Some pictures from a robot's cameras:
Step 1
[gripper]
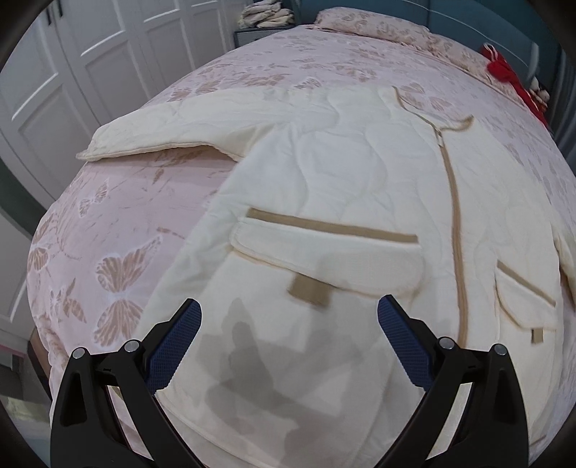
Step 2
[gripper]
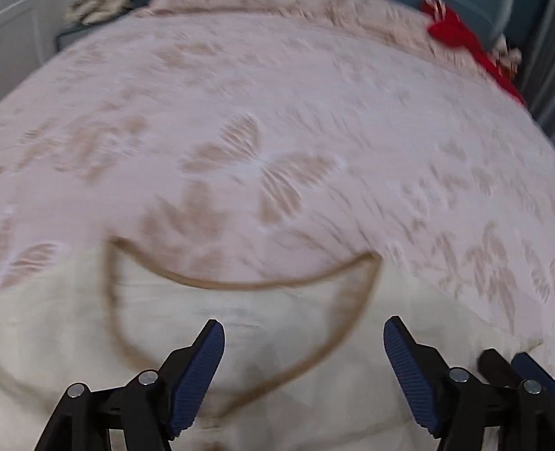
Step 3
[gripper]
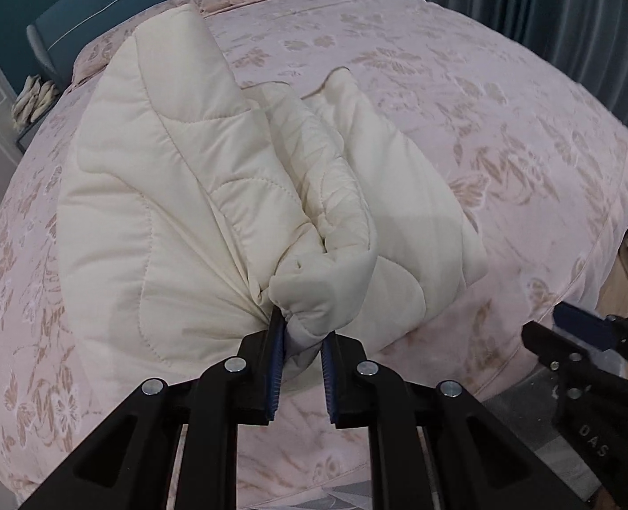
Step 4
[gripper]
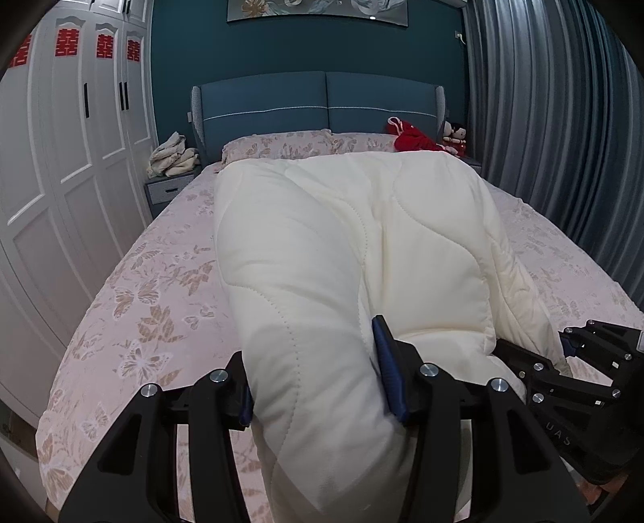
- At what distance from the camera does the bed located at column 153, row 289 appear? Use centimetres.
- ~47.6 cm
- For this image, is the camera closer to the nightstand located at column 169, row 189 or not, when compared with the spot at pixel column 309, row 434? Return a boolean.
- false
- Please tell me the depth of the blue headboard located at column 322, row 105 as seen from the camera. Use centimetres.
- ~147.5 cm
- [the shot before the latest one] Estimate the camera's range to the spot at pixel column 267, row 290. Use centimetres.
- ~11.1 cm
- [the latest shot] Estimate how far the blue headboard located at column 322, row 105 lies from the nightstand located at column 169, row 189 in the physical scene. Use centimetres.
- ~122.6 cm
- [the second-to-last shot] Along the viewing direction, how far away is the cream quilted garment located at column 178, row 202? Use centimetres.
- ~12.4 cm
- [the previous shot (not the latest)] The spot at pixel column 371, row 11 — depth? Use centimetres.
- ~58.0 cm
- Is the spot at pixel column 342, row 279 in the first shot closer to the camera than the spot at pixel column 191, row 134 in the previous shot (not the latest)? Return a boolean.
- false
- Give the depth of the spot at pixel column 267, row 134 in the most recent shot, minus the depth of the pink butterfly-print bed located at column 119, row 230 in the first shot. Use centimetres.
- 112.2 cm
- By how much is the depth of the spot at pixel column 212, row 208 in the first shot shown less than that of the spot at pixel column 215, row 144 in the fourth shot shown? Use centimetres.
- 126.3 cm
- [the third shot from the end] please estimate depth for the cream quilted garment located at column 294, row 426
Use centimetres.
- ~11.2 cm
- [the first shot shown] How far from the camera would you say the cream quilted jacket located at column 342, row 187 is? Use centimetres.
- ~20.6 cm
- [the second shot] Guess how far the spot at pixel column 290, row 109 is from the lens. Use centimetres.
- ~31.8 cm
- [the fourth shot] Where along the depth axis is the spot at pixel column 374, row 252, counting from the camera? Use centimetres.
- ~13.3 cm
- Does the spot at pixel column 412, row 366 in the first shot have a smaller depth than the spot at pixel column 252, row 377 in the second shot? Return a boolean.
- true
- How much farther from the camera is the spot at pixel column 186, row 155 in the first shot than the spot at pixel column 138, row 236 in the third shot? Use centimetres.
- 14.2 cm
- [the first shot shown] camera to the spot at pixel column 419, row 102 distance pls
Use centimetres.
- ~35.6 cm
